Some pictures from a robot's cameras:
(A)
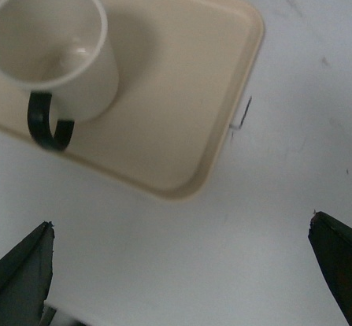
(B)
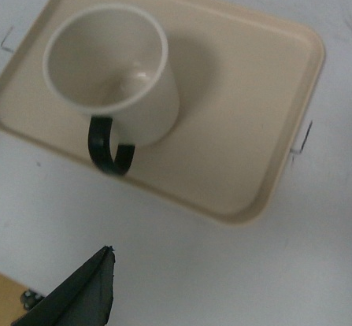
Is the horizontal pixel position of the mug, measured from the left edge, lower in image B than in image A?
no
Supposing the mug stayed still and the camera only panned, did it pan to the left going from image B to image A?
no
